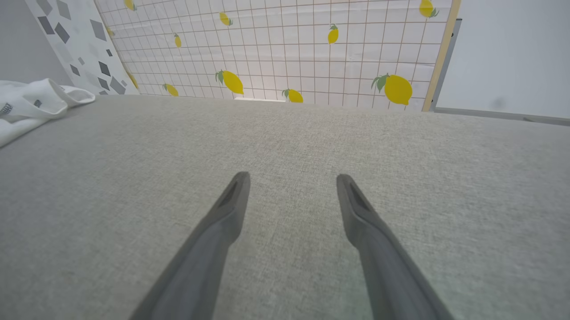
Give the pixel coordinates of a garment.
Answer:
(31,104)

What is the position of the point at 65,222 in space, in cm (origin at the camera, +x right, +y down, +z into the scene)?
(-14.6, 4.2, 13.8)

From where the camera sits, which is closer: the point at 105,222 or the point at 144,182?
the point at 105,222

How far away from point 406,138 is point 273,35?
651mm

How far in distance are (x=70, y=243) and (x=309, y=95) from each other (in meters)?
0.739

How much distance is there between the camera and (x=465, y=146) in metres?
0.171

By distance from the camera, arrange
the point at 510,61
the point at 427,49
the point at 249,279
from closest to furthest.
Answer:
the point at 249,279, the point at 427,49, the point at 510,61

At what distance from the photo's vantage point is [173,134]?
228mm

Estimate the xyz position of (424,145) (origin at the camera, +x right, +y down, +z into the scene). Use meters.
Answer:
(0.112, -0.011, 0.177)

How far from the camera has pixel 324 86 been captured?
2.422 ft

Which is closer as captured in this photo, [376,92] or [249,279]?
[249,279]

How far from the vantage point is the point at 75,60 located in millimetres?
1079

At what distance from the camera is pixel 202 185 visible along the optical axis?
0.157m

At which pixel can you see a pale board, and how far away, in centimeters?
(512, 53), 64.5 centimeters

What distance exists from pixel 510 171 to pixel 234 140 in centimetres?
21.1

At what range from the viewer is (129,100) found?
1.153ft

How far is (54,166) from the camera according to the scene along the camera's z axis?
19.7cm

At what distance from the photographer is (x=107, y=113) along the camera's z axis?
0.303 m

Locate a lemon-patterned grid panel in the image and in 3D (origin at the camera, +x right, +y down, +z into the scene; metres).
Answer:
[311,40], at (0.077, -0.363, 0.667)

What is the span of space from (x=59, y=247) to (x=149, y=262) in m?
0.066
